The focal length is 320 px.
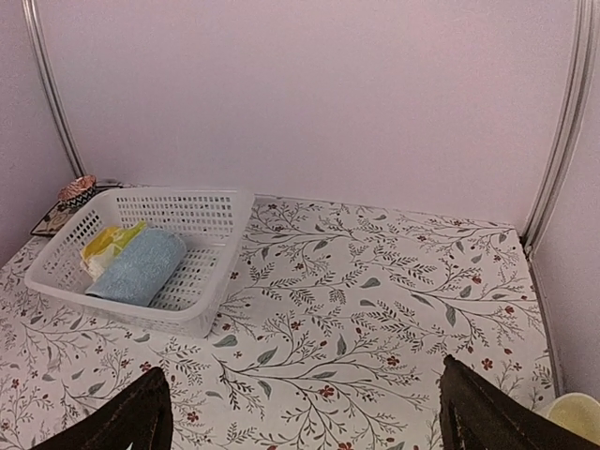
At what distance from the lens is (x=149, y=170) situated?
74.4 centimetres

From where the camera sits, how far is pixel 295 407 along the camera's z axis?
32.4 cm

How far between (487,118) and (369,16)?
0.251m

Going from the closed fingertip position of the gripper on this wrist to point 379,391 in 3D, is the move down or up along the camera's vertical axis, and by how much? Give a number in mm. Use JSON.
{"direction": "down", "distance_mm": 144}

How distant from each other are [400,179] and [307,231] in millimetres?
198

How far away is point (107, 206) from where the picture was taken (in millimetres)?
551

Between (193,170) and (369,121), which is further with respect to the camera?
(193,170)

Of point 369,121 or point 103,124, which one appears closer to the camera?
point 369,121

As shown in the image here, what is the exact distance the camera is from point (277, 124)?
1.882ft

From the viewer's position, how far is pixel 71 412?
0.300 meters

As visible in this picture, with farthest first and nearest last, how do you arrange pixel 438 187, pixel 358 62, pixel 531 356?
1. pixel 438 187
2. pixel 358 62
3. pixel 531 356

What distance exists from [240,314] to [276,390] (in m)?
0.130

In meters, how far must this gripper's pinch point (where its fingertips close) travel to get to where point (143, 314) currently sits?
0.290

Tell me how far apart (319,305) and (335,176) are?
0.870ft

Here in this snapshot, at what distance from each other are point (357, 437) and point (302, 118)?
0.499 m

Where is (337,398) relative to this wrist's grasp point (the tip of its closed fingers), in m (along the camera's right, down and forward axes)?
(0.040, 0.150, 0.235)

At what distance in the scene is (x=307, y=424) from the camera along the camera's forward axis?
30.7 centimetres

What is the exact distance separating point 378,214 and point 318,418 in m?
0.395

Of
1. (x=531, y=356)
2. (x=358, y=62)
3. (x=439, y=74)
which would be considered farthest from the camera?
(x=358, y=62)

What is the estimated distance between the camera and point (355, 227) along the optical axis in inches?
22.62

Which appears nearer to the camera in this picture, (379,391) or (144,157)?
(379,391)

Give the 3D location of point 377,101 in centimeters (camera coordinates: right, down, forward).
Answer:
(12.6, -20.1, 49.5)

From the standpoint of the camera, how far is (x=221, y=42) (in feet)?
1.643

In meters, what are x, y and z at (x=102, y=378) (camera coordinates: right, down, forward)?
(-0.276, 0.216, 0.349)

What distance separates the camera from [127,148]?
0.723 meters

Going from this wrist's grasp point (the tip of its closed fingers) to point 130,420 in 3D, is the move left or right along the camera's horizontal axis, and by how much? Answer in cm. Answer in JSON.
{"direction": "left", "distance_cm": 4.8}

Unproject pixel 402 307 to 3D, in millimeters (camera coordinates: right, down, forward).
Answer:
(143, 118, 426)
